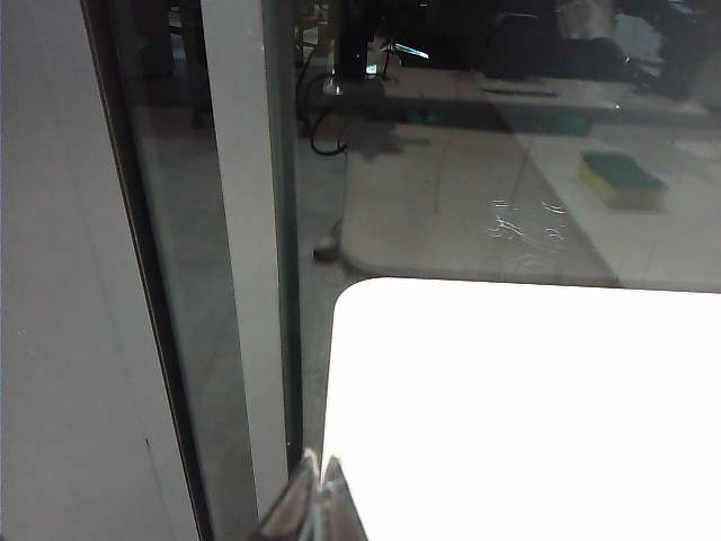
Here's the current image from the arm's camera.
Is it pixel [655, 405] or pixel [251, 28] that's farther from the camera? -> pixel [655, 405]
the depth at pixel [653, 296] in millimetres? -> 456
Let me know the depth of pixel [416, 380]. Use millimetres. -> 358
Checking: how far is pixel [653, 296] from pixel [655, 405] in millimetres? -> 137
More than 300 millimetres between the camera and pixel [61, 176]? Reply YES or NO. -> YES
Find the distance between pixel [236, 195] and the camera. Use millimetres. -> 355
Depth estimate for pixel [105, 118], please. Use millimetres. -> 348
